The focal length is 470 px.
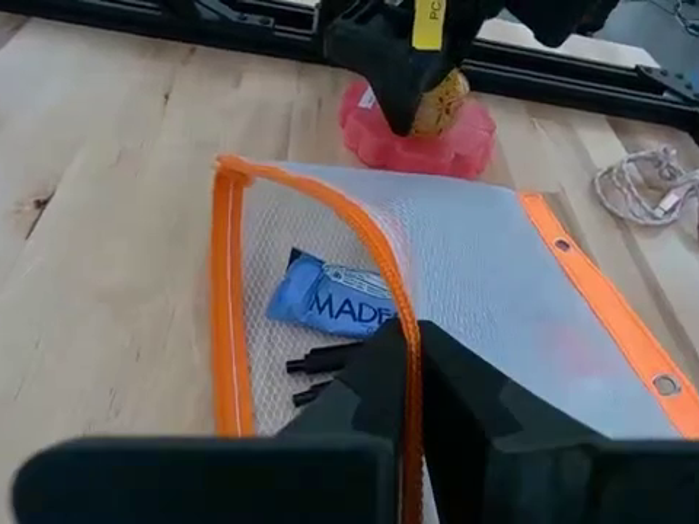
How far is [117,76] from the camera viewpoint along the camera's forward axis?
35.9 centimetres

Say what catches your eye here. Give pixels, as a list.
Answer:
- mesh pouch (485, 262)

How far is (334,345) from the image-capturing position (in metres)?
0.242

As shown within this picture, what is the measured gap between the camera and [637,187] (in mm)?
384

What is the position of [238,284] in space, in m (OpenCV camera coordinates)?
(-0.060, 0.012, 0.255)

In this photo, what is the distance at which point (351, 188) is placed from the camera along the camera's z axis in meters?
0.320

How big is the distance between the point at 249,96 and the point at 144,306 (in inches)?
8.00

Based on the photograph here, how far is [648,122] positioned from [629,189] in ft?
0.496

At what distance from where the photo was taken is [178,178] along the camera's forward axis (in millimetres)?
302

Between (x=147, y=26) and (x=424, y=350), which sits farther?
(x=147, y=26)

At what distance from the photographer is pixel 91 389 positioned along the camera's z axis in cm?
21.1

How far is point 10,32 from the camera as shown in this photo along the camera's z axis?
1.214 feet

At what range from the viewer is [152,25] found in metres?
0.397

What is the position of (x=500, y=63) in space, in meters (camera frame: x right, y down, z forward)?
(0.156, -0.205, 0.477)

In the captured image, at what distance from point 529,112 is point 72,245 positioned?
0.393 metres

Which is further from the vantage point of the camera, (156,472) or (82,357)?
(82,357)

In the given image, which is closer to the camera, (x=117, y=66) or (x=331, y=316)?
(x=331, y=316)

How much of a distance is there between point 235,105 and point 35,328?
8.34 inches
